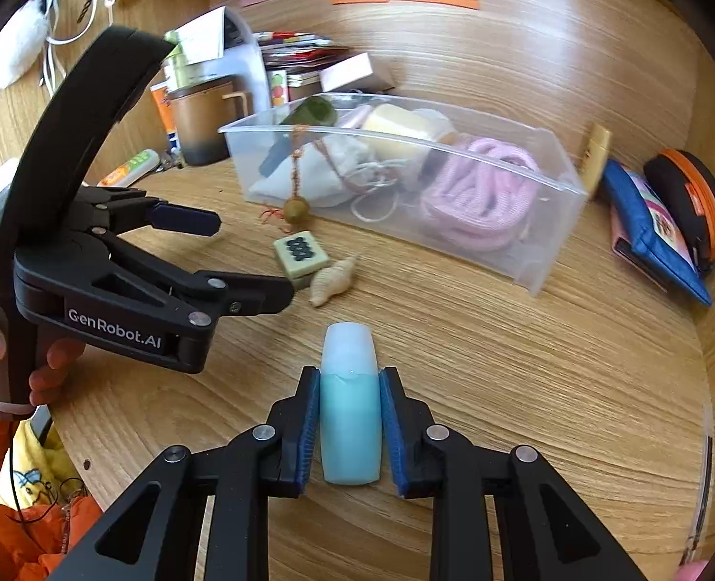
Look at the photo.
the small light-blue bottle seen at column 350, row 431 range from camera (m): 0.10
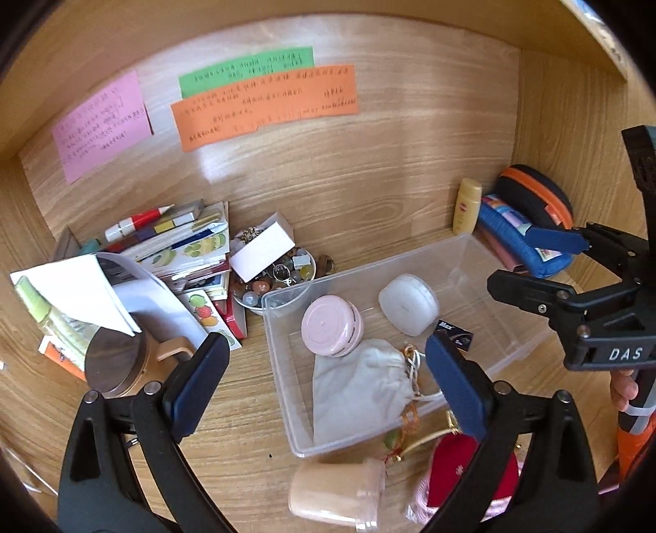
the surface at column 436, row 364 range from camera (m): 0.10
